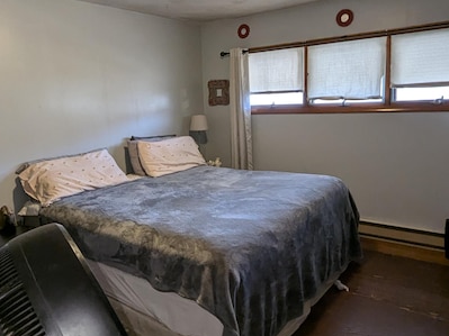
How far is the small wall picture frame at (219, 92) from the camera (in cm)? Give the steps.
Edges: (218, 79), (218, 105)
Actual size ≈ 34.1 cm
Size in pixels = 105 - 79 = 26 px
Focal length ≈ 350 px
Distance = focal length * actual size / size in pixels = 350 * 34.1 / 26 = 459.0 cm
